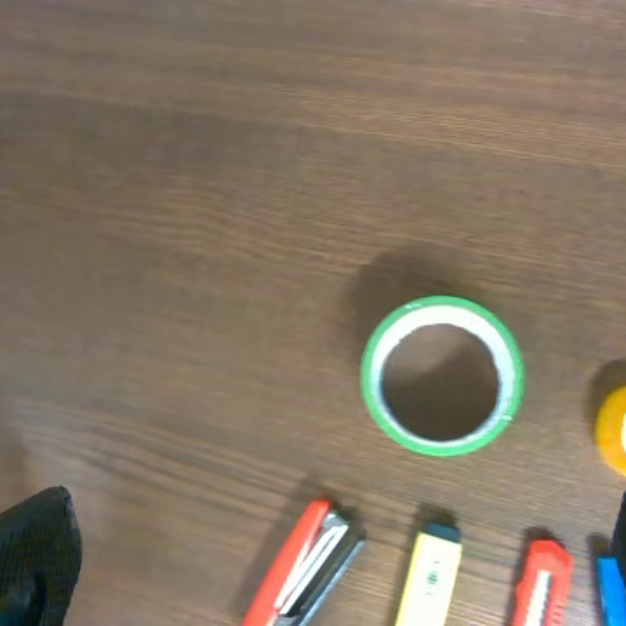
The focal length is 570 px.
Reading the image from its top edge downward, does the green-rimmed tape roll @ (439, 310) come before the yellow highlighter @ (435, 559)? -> yes
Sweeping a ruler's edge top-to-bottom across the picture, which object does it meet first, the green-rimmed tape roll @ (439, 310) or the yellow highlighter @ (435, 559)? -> the green-rimmed tape roll
